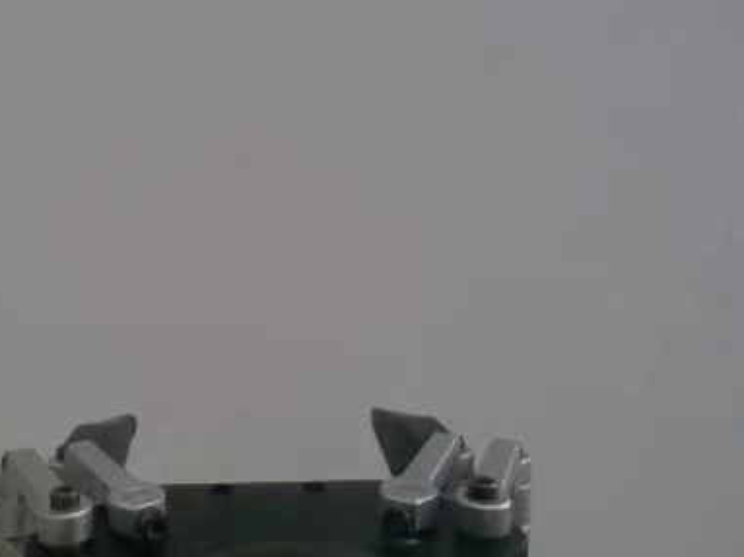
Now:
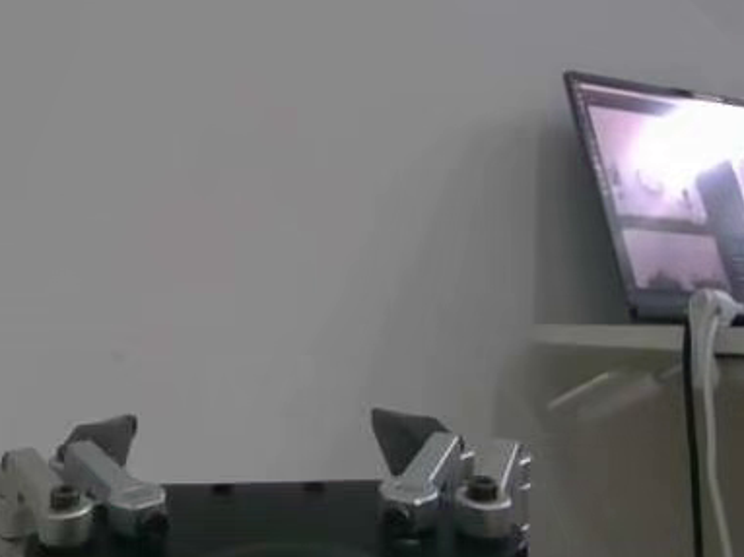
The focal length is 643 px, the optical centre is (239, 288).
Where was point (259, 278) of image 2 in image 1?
out of view
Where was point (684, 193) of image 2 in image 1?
out of view
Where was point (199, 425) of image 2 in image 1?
out of view
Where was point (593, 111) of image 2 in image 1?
out of view
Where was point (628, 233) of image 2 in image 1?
out of view
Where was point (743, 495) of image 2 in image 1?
out of view
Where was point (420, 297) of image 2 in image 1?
out of view
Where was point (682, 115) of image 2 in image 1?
out of view
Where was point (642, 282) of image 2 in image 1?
out of view
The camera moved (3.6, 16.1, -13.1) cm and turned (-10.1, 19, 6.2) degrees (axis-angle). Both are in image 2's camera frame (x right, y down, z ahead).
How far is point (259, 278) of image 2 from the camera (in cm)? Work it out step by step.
In image 1: out of view, so can't triangulate
Depth by eye ≈ 54.7 cm
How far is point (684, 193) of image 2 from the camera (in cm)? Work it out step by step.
In image 1: out of view, so can't triangulate
Depth by eye ≈ 58.9 cm
